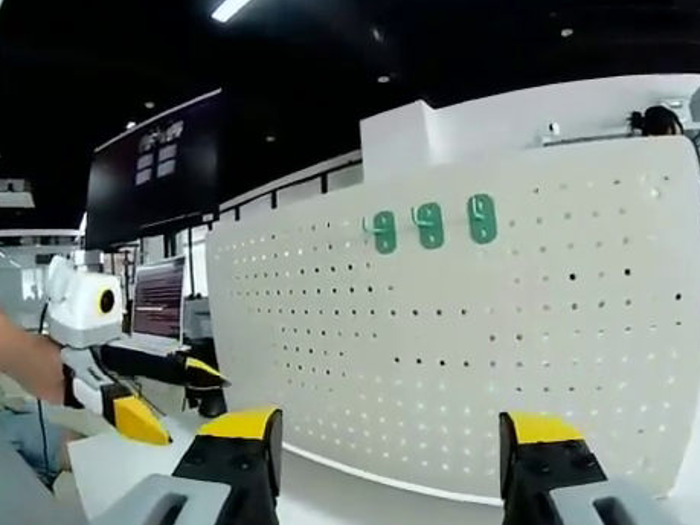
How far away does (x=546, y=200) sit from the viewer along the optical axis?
0.779 feet

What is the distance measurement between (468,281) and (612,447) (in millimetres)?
229

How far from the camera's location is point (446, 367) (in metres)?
0.299

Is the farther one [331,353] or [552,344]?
[331,353]

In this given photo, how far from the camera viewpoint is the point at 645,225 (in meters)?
0.183

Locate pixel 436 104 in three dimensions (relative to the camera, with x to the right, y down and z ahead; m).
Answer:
(0.835, -1.582, 2.865)

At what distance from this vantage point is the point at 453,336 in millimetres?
294

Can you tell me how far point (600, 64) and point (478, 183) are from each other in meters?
2.956

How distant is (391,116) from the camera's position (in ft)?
9.622

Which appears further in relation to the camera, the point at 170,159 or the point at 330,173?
the point at 330,173

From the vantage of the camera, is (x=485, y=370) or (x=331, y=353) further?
(x=331, y=353)

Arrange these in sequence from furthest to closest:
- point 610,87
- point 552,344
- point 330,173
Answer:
point 330,173 → point 610,87 → point 552,344

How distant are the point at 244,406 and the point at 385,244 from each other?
1.330 feet

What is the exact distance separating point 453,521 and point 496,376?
0.174 m

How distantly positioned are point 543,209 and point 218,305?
52.2cm

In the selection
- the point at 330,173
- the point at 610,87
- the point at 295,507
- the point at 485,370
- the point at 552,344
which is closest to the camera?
the point at 552,344

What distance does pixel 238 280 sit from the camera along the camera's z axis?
0.501 meters

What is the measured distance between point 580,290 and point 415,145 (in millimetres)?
2804

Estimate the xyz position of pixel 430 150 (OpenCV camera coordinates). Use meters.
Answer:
(0.707, -1.006, 2.701)

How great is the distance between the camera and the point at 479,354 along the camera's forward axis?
278mm

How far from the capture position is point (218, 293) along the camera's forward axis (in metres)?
0.543

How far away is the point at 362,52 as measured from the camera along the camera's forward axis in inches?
88.54

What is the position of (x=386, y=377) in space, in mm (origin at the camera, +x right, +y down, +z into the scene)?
(39, 128, 341)
